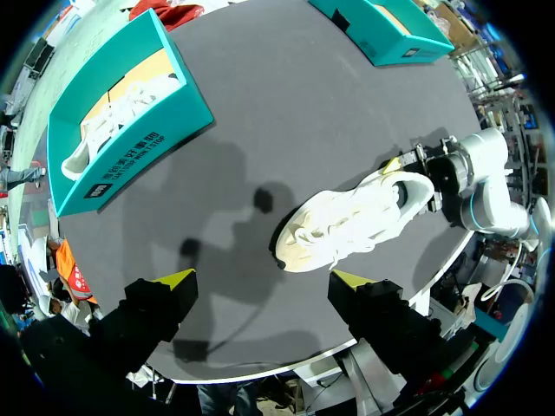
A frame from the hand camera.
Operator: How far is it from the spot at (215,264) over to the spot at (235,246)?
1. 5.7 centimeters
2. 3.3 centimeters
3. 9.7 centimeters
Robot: 1
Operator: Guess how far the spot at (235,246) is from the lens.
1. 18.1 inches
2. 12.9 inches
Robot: 2
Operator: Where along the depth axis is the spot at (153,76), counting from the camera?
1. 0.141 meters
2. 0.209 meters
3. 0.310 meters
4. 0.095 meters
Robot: 2
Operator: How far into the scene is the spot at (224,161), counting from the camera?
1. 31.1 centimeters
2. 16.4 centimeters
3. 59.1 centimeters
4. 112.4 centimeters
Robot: 1
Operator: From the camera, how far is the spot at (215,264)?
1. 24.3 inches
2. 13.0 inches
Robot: 2
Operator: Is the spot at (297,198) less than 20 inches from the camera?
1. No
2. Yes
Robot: 2
